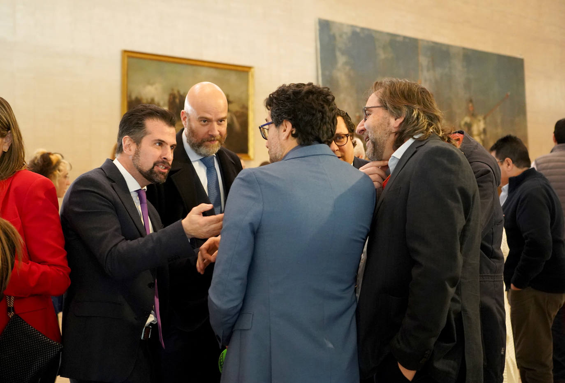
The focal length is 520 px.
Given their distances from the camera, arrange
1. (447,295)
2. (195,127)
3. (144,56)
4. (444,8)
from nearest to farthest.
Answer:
(447,295), (195,127), (144,56), (444,8)

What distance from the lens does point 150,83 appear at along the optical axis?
326 inches

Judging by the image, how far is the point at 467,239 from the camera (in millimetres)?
2340

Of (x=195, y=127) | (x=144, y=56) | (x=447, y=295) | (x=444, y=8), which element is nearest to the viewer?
(x=447, y=295)

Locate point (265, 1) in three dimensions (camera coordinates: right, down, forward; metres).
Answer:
(-0.31, -3.45, 9.49)

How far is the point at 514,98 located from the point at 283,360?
485 inches

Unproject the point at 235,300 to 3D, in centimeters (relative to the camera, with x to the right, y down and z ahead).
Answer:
(-20, 45, 218)

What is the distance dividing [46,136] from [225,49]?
10.8ft

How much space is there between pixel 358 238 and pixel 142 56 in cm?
680

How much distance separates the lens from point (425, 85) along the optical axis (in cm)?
1126

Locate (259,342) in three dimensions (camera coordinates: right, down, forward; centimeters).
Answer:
(-10, 63, 219)

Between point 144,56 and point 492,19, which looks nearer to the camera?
point 144,56

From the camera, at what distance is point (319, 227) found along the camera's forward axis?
7.25 ft

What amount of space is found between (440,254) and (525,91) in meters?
12.4

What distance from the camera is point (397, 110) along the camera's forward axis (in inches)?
104

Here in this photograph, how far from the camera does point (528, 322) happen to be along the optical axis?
17.0ft

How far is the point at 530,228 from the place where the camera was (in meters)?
4.90

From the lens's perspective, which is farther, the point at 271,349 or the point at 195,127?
the point at 195,127

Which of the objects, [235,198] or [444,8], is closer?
[235,198]

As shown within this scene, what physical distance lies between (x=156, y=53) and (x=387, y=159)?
6470 mm

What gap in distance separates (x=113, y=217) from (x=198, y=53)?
653 centimetres

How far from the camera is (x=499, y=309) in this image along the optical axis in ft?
9.67

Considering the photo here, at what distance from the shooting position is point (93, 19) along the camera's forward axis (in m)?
7.81
